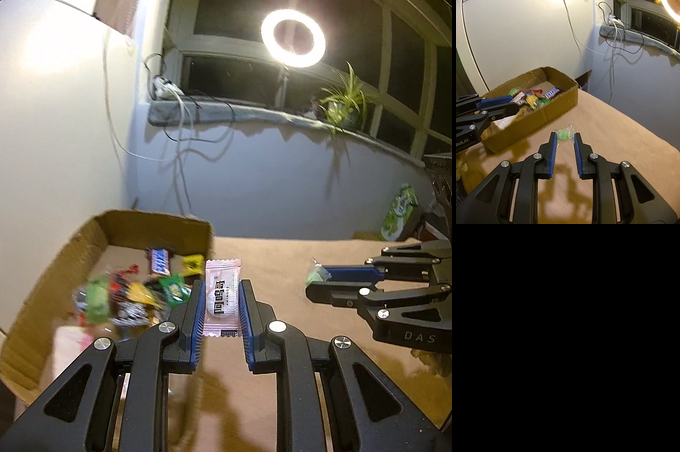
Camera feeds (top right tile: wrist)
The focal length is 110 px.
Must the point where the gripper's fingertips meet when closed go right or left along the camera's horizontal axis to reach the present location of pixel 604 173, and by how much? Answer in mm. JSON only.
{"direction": "right", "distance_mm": 29}

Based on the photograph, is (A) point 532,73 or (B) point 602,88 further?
(B) point 602,88

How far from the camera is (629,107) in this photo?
63.4 centimetres

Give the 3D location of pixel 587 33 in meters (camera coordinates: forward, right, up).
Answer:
(0.469, 0.112, 0.433)

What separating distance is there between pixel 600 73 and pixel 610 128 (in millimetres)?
546

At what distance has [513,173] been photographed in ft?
0.20

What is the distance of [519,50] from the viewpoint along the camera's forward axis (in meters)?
0.29

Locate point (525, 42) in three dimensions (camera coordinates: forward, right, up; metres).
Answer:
(0.288, -0.144, 0.241)

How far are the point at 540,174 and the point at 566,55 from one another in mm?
509

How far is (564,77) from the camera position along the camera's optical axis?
0.28m

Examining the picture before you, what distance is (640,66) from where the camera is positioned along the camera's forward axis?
442 mm

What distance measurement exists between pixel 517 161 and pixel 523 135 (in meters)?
0.06

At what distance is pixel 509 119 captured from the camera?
0.21 metres

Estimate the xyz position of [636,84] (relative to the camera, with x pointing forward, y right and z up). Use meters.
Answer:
(0.517, 0.401, 0.159)

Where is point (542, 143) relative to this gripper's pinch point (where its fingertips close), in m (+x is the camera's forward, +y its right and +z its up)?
(0.084, -0.050, -0.034)

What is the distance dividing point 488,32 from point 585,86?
72.7cm

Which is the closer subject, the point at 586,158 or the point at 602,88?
the point at 586,158

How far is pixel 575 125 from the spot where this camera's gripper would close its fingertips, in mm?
112

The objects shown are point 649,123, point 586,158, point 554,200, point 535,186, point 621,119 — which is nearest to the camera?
point 535,186

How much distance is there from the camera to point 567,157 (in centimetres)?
19.2

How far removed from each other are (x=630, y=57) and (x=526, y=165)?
63.3cm

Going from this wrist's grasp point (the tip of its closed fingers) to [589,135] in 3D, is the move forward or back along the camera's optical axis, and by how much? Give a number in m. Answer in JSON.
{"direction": "forward", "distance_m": 0.093}

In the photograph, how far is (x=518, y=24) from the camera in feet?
0.74

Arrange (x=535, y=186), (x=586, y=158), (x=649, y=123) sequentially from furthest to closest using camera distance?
(x=649, y=123), (x=586, y=158), (x=535, y=186)

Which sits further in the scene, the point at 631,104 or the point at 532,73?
the point at 631,104

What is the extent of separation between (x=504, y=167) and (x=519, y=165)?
0.044ft

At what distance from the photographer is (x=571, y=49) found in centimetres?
46.8
